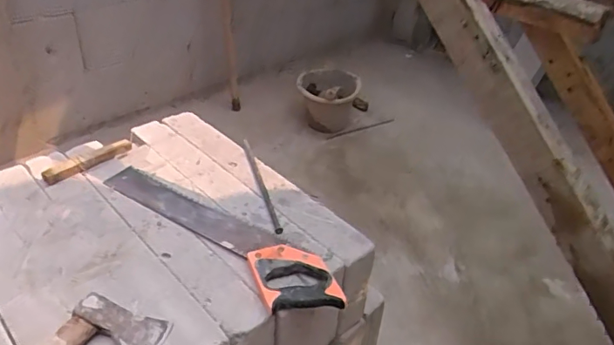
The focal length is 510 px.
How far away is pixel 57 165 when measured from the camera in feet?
3.183

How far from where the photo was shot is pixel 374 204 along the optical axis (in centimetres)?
157.1

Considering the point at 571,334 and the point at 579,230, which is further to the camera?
the point at 571,334

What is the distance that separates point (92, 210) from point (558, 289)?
3.673 feet

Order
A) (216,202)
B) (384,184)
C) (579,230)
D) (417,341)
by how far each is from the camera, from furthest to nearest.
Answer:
(384,184), (417,341), (216,202), (579,230)

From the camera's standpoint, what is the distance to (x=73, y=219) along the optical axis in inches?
34.45

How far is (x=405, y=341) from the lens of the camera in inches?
45.56

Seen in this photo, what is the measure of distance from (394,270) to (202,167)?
61.0 cm

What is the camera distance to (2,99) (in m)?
1.469

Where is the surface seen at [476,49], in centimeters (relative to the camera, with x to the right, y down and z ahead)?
(22.0, -16.0, 66.0)

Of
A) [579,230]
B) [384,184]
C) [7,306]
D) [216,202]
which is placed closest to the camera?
[579,230]

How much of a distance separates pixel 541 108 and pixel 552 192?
0.114 meters

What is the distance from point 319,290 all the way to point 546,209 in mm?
333

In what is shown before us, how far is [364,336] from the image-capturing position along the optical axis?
1014mm

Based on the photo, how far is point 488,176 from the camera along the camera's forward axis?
165.7 cm

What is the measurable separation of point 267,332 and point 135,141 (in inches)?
21.58

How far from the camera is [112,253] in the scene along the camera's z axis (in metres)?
0.821

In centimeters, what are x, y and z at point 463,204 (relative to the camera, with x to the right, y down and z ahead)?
(45.8, 9.3, 149.2)

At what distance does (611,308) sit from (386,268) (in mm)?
731

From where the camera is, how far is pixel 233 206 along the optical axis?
919 millimetres

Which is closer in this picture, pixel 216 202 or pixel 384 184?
pixel 216 202

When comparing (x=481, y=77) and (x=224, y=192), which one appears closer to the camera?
(x=481, y=77)

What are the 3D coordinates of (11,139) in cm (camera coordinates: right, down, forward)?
(-91.0, -10.1, 157.2)
